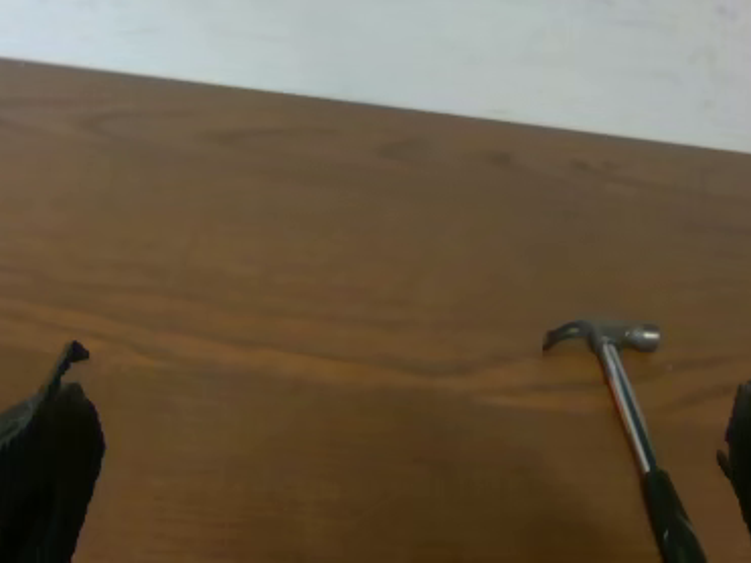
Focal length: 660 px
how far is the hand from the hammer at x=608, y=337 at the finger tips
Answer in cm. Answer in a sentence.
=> The separation between the fingertips and the hammer at x=608, y=337 measures 29.8cm.
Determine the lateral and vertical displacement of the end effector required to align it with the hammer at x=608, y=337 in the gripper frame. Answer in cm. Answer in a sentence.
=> To center the hammer at x=608, y=337 on the tool axis, the gripper moves 11.1cm to the right and 15.4cm down.
